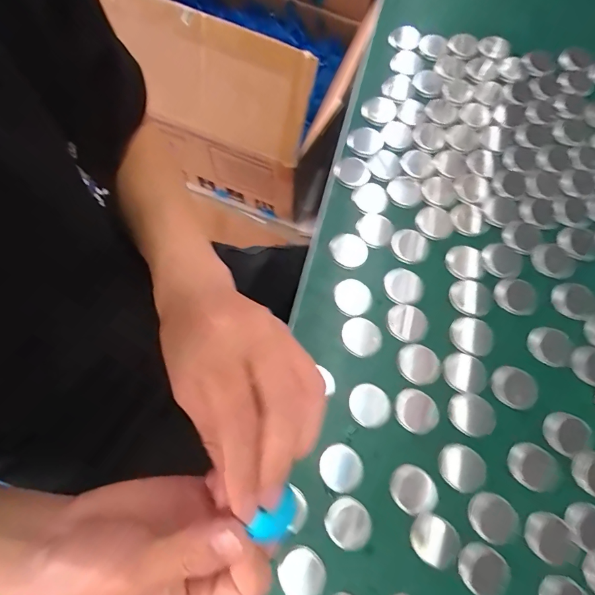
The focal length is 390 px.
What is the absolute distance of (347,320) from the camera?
32.2 centimetres

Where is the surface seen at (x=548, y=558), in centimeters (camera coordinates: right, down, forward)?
(17.7, 18.4, 27.4)

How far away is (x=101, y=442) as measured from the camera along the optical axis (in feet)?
1.035

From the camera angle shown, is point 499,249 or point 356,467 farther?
point 499,249

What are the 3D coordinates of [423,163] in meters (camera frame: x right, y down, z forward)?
(0.117, -0.124, 0.361)

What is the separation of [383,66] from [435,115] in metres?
0.077

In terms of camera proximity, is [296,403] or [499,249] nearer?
[296,403]

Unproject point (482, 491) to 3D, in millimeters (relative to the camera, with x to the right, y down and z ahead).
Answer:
(137, 143, 288)

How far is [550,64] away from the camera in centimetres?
39.5

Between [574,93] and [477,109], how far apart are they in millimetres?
100

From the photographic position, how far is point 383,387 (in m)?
0.308

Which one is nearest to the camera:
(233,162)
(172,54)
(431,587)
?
(431,587)

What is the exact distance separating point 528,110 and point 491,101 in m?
0.036

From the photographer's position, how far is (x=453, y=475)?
0.944 feet

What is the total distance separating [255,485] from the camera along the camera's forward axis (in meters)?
0.173

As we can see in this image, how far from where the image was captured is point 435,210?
0.350 meters

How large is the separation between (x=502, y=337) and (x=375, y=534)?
0.600 ft

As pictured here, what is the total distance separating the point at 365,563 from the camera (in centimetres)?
27.3

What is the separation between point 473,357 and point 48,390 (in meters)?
0.342

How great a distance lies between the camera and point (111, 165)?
316mm

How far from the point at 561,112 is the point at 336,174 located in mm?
235

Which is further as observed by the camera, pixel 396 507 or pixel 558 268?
pixel 558 268

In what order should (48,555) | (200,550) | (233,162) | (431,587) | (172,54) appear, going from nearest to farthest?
(200,550)
(48,555)
(431,587)
(172,54)
(233,162)
